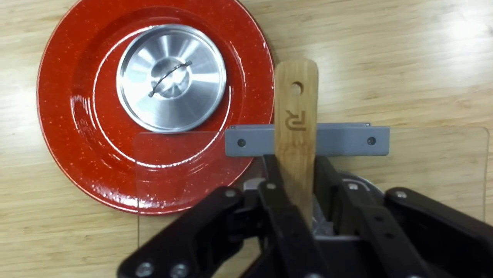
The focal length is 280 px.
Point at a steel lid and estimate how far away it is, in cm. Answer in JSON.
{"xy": [171, 102], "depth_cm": 30.5}
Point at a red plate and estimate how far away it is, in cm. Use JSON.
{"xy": [62, 77], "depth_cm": 30.5}
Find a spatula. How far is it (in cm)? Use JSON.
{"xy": [296, 120], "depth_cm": 15.9}
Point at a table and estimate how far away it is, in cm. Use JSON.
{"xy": [404, 88], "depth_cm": 29.3}
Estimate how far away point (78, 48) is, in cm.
30.6
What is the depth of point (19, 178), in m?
0.322
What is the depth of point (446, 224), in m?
0.100
